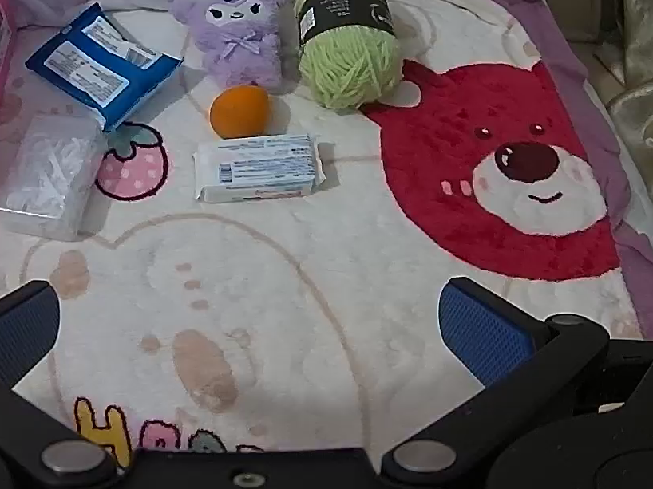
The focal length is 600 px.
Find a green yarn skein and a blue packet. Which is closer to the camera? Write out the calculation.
Green yarn skein: at (346, 45), depth ≈ 42.5 cm
Blue packet: at (104, 65), depth ≈ 47.3 cm
Comparison: 42.5 < 47.3
Closer: green yarn skein
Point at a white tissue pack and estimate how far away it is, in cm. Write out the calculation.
Position in the image: (258, 167)
Endpoints: (195, 173), (321, 162)
Size in the image = √((321 − 195)² + (173 − 162)²) = 126 px
Physical size ≈ 8.8 cm
Depth = focal length × physical size / size in the image = 600 × 8.8 / 126 = 41.9 cm
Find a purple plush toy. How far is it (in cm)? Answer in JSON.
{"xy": [232, 37], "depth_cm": 46.9}
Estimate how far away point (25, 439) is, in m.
0.058
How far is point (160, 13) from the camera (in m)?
0.533
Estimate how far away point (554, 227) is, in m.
0.383
